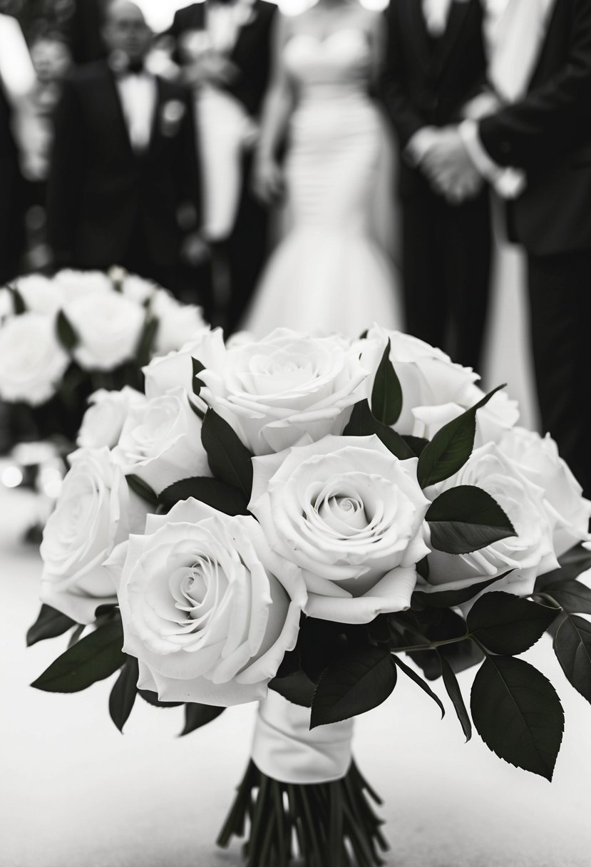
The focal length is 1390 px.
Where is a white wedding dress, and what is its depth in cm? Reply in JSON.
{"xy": [329, 199], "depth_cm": 461.6}
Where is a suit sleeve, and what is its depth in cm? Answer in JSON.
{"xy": [65, 176], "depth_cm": 450.7}
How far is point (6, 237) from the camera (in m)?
4.841
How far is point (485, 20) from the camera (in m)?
4.008
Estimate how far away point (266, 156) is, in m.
4.707
